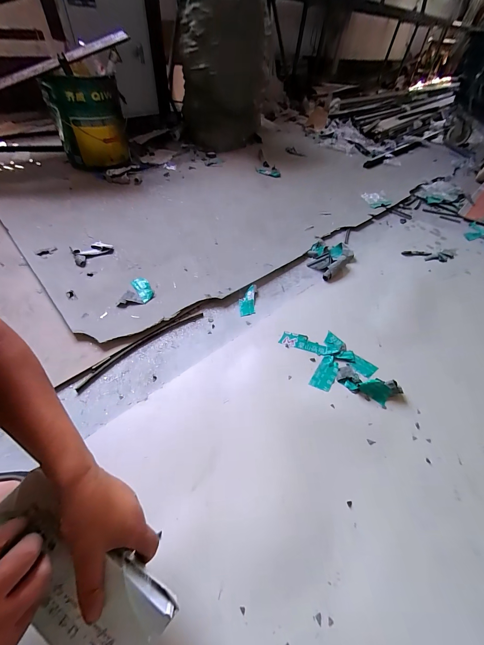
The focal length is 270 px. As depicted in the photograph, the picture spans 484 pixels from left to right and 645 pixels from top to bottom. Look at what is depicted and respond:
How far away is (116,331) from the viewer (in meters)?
0.594

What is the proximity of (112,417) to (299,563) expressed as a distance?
1.242ft

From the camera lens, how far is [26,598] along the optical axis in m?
0.221

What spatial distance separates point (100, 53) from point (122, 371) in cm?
128.0

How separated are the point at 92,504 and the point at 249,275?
618 mm

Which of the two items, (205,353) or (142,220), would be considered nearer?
(205,353)

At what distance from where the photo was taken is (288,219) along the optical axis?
997 millimetres

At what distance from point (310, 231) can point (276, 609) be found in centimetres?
95.8

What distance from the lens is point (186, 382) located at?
54.6 centimetres

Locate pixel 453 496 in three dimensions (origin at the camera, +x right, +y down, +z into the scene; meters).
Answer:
(0.351, 0.289, 0.444)

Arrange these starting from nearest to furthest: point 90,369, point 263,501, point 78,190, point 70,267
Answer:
point 263,501 → point 90,369 → point 70,267 → point 78,190

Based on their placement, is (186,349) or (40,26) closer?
(186,349)

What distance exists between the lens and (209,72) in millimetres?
1373

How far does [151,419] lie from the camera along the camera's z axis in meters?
0.495

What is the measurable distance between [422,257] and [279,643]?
1023 millimetres

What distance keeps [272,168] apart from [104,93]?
778 mm

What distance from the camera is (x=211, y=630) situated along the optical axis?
12.86 inches

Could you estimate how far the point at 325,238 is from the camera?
95.8 cm

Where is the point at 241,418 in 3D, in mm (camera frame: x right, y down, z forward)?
(0, 182, 508)

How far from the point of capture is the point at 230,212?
102.4 centimetres

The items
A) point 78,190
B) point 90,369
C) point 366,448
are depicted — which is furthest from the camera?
point 78,190

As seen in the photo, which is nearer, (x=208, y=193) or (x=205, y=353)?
(x=205, y=353)

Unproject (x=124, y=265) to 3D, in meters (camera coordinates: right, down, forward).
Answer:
(-0.343, -0.168, 0.783)
